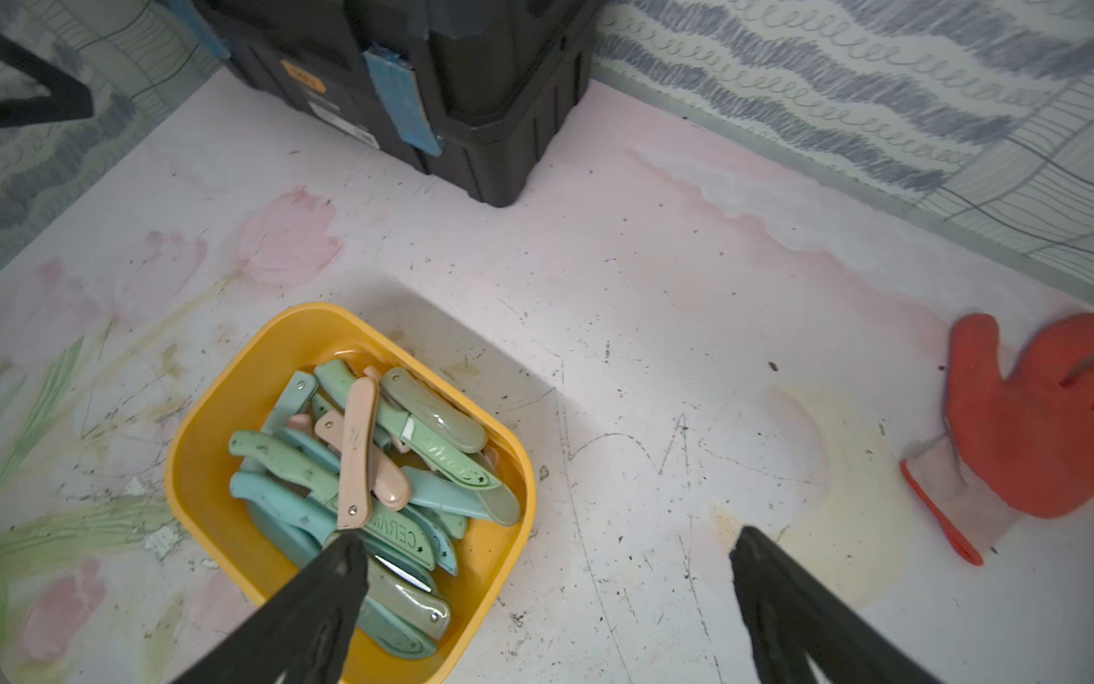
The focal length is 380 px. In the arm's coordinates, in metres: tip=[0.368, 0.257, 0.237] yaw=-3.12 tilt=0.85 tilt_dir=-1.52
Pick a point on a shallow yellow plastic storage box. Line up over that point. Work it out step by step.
Shallow yellow plastic storage box: at (317, 331)
Where the gripper would land: (551, 521)
Gap right in the picture ≈ -0.199 m
Gap up in the picture ≈ 0.134 m
Picture right, in the arm's axes = (cos(yaw), sin(yaw)) = (cos(-3.12), sin(-3.12)) = (-1.000, -0.022)
Picture up, in the arm's axes = (-sin(yaw), cos(yaw)) = (0.022, -1.000)
Move = gap right · picture right + gap up · picture up = -0.199 · (-1.000, -0.022) + 0.134 · (0.022, -1.000) = (0.202, -0.130) m
Target = tip + move = (0.368, 0.257) + (0.202, -0.130) = (0.570, 0.127) m
Length of the move = √(0.202² + (-0.130)²) = 0.240 m
Lined up already (within 0.02 m)? 0.240 ≥ 0.02, so no
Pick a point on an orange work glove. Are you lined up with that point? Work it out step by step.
Orange work glove: at (966, 473)
Where the gripper would land: (551, 521)
Gap right in the picture ≈ 0.308 m
Gap up in the picture ≈ 0.034 m
Picture right, in the arm's axes = (cos(yaw), sin(yaw)) = (cos(-3.12), sin(-3.12)) = (-1.000, -0.022)
Picture up, in the arm's axes = (-sin(yaw), cos(yaw)) = (0.022, -1.000)
Move = gap right · picture right + gap up · picture up = 0.308 · (-1.000, -0.022) + 0.034 · (0.022, -1.000) = (-0.307, -0.041) m
Target = tip + move = (0.368, 0.257) + (-0.307, -0.041) = (0.061, 0.216) m
Length of the move = √((-0.307)² + (-0.041)²) = 0.310 m
Lined up (within 0.02 m)? 0.310 ≥ 0.02, so no
